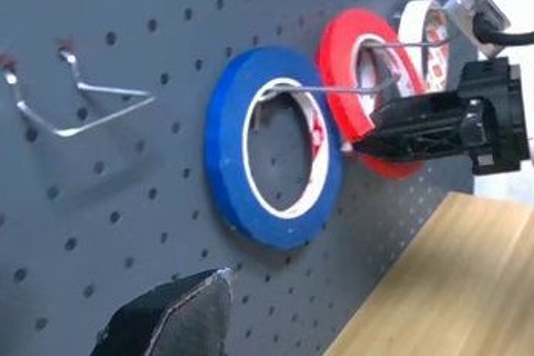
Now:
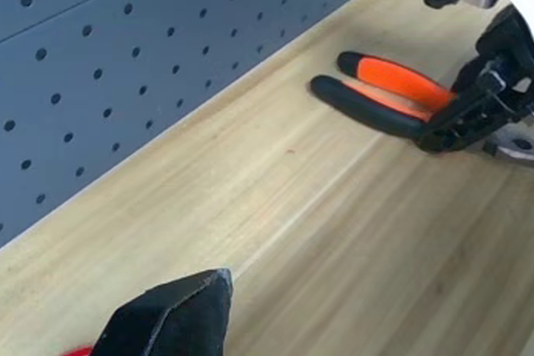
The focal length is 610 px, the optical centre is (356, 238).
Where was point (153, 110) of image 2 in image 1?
out of view
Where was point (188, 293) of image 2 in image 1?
on the gripper
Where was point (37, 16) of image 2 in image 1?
out of view
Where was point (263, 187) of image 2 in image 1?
out of view
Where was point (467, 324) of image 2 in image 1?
out of view
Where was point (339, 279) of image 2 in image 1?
out of view
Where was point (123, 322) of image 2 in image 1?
on the gripper
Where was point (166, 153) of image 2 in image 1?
out of view
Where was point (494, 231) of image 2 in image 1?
out of view
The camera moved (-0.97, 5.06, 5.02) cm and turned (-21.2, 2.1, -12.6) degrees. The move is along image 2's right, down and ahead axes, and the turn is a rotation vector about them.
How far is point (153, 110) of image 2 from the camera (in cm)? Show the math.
In image 1: out of view, so can't triangulate
Depth by eye ≈ 33.6 cm
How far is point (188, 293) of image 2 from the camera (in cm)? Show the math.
In image 1: it moves with the camera, so can't triangulate
Depth by eye ≈ 8.7 cm
